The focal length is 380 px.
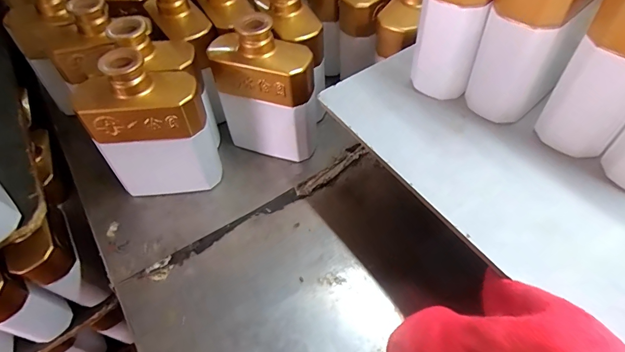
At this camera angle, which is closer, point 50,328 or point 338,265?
point 338,265

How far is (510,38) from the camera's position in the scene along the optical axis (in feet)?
0.898

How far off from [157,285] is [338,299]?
7.17 inches

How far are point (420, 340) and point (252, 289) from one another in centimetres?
17.7

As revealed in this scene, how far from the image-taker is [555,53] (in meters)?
0.274

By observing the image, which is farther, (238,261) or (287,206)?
(287,206)

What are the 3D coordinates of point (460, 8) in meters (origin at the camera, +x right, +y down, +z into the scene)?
(0.112, -0.126, 0.283)

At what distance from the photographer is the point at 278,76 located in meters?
0.373

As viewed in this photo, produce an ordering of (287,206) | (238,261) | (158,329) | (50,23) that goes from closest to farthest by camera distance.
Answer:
(158,329)
(238,261)
(287,206)
(50,23)

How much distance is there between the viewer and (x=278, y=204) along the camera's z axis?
43.2 centimetres

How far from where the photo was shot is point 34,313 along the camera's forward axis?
18.73 inches

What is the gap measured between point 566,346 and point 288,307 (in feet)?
0.753

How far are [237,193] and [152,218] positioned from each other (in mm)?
98

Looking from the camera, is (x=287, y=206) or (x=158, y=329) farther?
(x=287, y=206)

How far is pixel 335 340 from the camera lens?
0.336 meters

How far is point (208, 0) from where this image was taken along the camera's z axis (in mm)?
430

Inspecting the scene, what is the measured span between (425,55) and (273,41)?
14.7 centimetres

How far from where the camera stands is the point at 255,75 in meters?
0.376

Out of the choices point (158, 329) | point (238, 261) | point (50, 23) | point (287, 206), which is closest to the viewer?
point (158, 329)

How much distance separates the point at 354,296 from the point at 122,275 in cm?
23.8

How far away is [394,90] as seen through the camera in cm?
35.5

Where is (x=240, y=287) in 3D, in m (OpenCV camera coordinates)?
(-0.071, 0.111, 0.373)

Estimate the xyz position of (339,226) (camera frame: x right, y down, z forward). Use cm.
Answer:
(3.0, 5.7, 42.9)
